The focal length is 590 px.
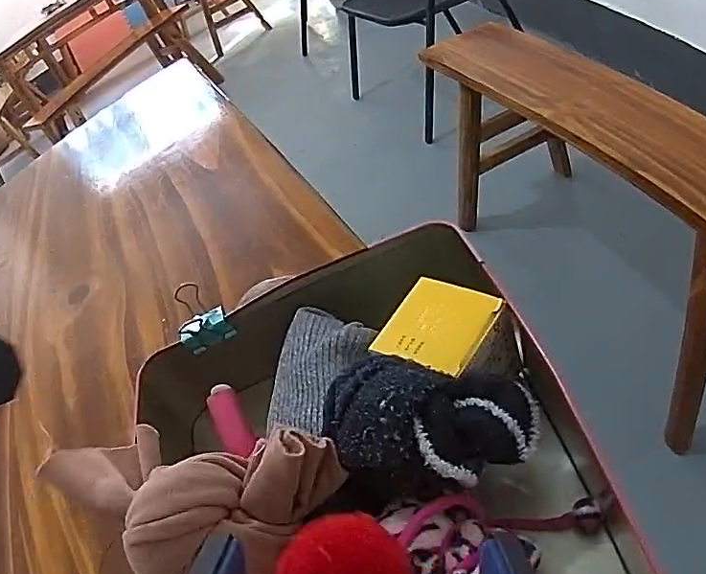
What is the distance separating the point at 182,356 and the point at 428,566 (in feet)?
0.557

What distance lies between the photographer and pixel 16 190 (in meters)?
0.782

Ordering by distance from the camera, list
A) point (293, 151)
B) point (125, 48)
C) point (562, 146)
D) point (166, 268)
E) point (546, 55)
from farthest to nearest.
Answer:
1. point (125, 48)
2. point (293, 151)
3. point (562, 146)
4. point (546, 55)
5. point (166, 268)

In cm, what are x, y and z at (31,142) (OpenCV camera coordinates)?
(-208.7, -103.6, 339.5)

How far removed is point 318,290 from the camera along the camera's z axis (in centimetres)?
29.4

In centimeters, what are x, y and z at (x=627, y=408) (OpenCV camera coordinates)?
(53.0, 21.7, 102.8)

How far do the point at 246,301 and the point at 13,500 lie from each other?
23.4 cm

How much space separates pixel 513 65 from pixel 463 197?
1.319 feet

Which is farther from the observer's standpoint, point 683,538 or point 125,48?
point 125,48

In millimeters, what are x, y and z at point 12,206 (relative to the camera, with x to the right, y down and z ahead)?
(-481, -134, 739)

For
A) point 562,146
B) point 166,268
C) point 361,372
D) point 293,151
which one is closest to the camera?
point 361,372

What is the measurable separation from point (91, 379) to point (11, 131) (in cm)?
351.9

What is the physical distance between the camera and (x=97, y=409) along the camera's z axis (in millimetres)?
372

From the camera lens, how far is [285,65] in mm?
2707

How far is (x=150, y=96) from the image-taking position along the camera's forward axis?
795 mm

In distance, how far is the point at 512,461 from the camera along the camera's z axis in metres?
0.199

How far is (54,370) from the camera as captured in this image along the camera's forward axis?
423 mm

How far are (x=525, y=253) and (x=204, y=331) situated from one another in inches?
47.81

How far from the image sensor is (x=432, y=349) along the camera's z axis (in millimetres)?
235

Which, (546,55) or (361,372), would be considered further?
(546,55)

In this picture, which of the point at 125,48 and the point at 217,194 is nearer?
the point at 217,194

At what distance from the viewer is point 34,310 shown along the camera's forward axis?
0.502 m

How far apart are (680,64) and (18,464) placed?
5.867ft
